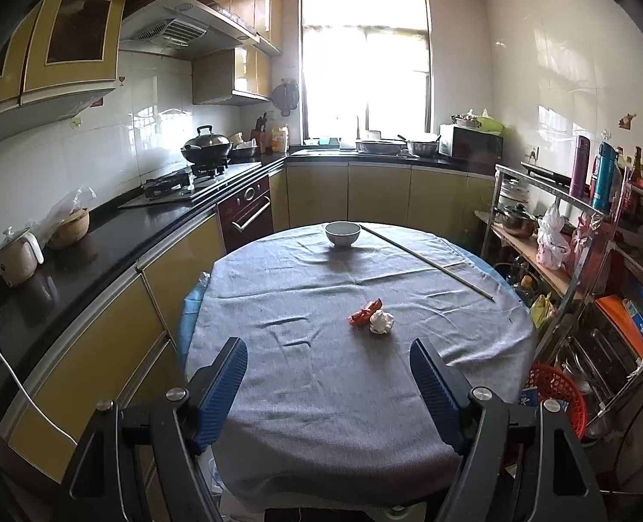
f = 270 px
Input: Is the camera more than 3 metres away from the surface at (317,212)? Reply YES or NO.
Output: NO
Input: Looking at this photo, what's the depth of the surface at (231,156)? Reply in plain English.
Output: 1.83 metres from the camera.
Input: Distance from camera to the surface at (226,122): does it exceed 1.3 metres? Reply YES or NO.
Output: YES
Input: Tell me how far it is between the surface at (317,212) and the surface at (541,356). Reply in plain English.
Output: 1.59 metres or so.
